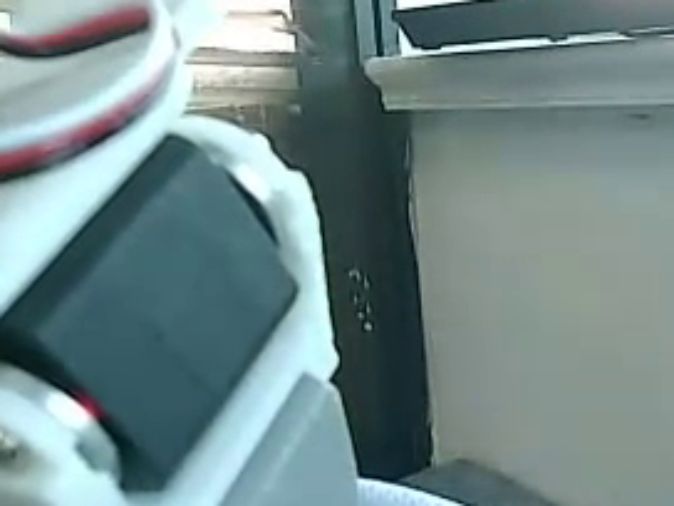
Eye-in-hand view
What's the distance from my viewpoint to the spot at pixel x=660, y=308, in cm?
approx. 59.8 centimetres

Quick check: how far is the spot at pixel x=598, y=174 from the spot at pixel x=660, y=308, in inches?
approx. 3.3 inches

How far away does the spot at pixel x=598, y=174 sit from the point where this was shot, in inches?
approx. 24.4 inches

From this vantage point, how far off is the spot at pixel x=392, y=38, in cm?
approx. 73.4 centimetres

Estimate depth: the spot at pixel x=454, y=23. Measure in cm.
approx. 67.7 centimetres

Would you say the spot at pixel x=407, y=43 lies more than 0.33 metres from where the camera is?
yes

